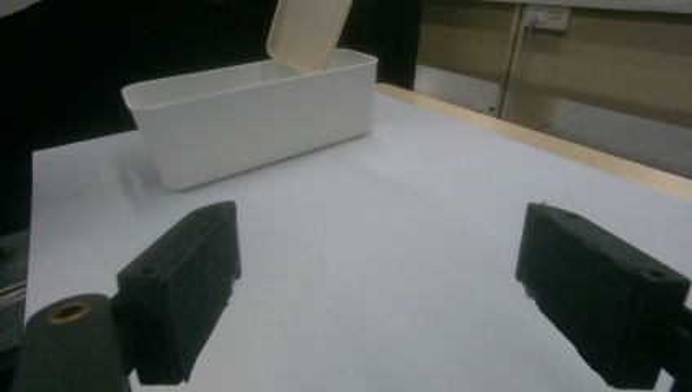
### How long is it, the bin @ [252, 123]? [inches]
The physical length of the bin @ [252, 123] comes to roughly 10.0 in.

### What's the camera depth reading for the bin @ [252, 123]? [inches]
The camera sees the bin @ [252, 123] at a depth of 14.5 in.

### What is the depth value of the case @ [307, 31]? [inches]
The z-distance from the camera to the case @ [307, 31] is 15.7 in.

